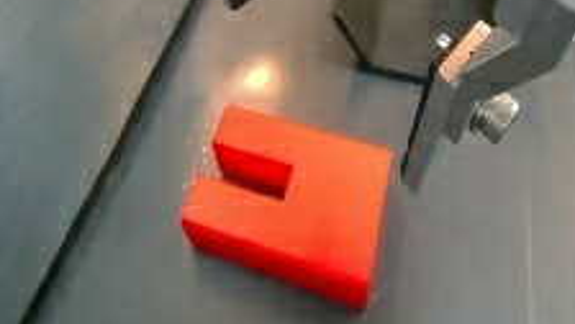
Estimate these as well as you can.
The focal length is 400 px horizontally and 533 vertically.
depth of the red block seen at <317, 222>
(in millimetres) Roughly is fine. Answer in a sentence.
The z-distance from the camera to the red block seen at <317, 222> is 204 mm.

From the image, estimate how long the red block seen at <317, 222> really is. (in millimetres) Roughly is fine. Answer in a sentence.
The longest side of the red block seen at <317, 222> is approximately 97 mm.

